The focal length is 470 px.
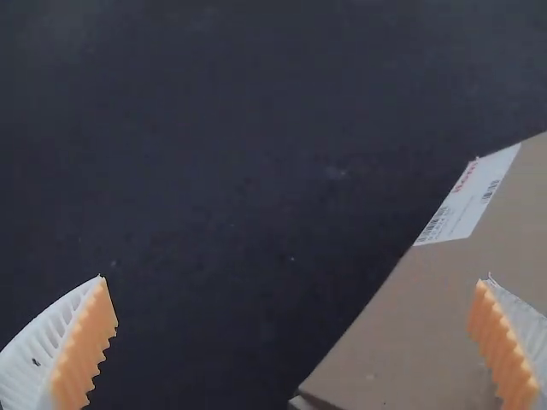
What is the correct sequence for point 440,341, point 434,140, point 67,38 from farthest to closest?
point 67,38 → point 434,140 → point 440,341

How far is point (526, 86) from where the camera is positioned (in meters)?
0.429

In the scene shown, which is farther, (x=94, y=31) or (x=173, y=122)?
(x=94, y=31)

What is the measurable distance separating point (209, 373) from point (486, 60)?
1.346 feet

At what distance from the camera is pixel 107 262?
33.1cm

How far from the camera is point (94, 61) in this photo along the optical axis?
1.466ft

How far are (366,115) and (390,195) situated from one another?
0.271 feet

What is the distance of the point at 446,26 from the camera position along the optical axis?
1.559 feet

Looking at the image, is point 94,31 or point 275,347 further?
point 94,31

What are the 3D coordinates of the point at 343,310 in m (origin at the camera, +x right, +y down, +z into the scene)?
(0.033, 0.066, 0.314)

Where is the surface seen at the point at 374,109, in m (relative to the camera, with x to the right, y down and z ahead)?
(0.071, -0.092, 0.405)

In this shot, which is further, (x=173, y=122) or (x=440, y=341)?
(x=173, y=122)

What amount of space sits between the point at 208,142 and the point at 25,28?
38.1 cm

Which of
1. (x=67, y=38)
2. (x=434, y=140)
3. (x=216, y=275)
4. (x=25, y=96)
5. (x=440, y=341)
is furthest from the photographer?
(x=67, y=38)

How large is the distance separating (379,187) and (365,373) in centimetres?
20.4

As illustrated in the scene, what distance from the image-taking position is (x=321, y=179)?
0.368 metres

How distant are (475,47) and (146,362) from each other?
44.7 centimetres

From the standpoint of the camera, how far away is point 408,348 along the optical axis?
0.584 feet

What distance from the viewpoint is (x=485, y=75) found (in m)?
0.435

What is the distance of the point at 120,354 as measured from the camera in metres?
0.296

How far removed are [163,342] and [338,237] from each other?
146mm

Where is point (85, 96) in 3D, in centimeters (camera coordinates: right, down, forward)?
(-21.1, -11.9, 42.0)

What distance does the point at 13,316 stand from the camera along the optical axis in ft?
1.000
